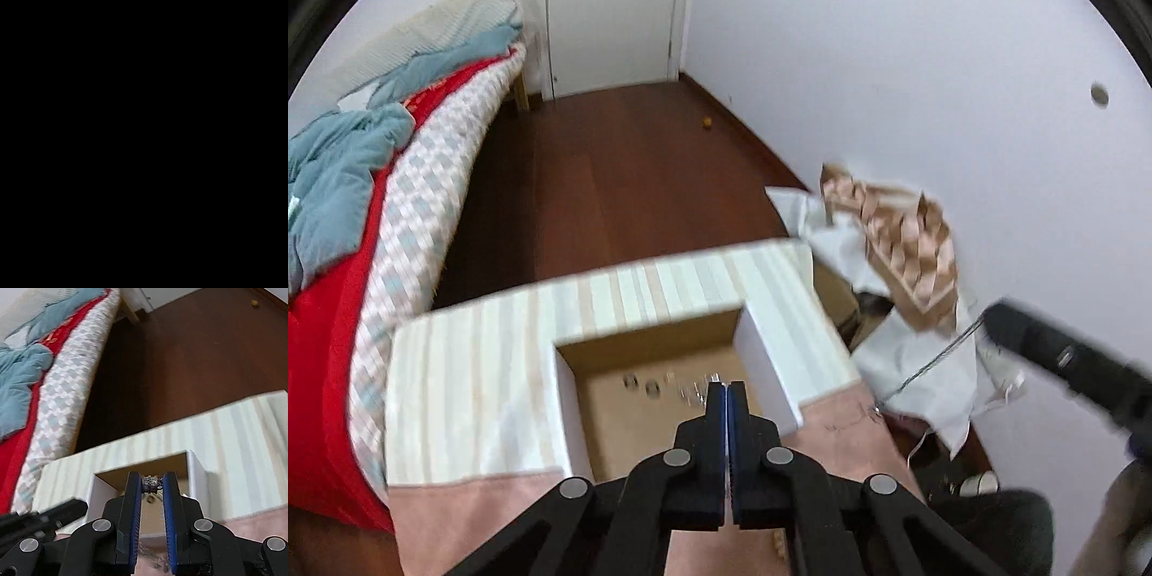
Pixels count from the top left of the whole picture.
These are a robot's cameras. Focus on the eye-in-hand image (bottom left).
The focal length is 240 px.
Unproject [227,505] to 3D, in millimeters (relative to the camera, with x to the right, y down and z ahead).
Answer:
(123, 110, 325)

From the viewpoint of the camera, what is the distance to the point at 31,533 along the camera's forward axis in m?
0.157

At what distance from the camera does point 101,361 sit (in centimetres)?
198.3

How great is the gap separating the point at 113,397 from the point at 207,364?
63.6cm

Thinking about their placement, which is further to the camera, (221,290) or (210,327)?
(221,290)

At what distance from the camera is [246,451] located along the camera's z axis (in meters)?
0.359

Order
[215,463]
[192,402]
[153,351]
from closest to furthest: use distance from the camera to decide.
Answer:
1. [215,463]
2. [192,402]
3. [153,351]

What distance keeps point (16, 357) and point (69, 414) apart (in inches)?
23.02

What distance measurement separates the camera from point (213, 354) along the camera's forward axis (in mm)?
1286

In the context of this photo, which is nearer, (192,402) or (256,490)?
(256,490)

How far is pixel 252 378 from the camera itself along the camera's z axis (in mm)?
1035

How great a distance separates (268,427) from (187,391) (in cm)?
87.9

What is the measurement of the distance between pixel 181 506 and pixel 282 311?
1620 mm

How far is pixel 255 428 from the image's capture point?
0.372 metres

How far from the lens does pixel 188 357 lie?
4.565 ft

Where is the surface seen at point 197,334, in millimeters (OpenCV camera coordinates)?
(366, -669, 1504)

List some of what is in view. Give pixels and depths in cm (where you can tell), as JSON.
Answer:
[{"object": "small silver charm", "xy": [151, 482]}, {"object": "pink cloth", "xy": [268, 526], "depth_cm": 27.2}]

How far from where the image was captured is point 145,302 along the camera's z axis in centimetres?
211.4
